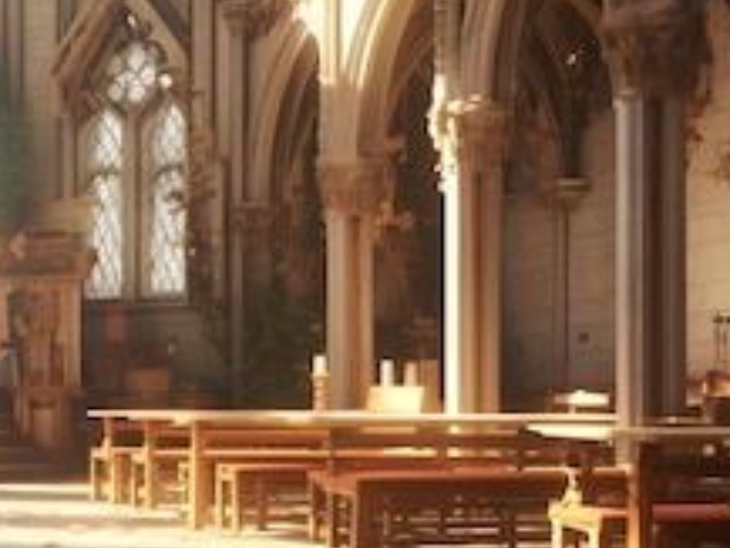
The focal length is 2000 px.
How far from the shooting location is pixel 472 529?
1344cm

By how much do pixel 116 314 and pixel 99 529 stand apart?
10.7m

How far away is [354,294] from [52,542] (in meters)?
7.54

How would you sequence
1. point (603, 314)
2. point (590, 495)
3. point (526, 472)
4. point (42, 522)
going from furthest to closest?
point (603, 314) → point (42, 522) → point (526, 472) → point (590, 495)

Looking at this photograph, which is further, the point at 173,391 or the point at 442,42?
the point at 173,391

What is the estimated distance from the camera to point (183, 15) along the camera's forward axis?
24.3 meters

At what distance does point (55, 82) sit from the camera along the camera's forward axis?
81.6 feet

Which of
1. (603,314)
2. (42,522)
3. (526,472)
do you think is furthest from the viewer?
(603,314)

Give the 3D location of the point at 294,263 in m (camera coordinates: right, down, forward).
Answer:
(-0.80, -0.11, 22.80)

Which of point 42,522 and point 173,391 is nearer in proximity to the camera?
point 42,522

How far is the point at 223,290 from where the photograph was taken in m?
23.4

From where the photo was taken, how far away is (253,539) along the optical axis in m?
12.9

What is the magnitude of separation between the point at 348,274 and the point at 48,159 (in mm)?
6823

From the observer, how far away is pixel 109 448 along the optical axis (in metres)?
16.8

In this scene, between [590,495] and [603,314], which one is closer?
[590,495]

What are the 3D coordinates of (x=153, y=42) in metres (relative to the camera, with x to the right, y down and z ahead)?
(-2.62, -2.87, 24.61)

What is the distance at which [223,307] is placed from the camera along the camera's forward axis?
23.3 m

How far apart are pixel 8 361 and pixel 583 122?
6899 mm

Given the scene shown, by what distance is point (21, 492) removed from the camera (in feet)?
59.7

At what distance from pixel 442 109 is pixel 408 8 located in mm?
2930

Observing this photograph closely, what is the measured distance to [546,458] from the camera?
13.9 meters

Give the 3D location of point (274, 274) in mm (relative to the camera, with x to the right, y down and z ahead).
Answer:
(-1036, 0, 22854)

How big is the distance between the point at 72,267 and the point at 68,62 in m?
4.32
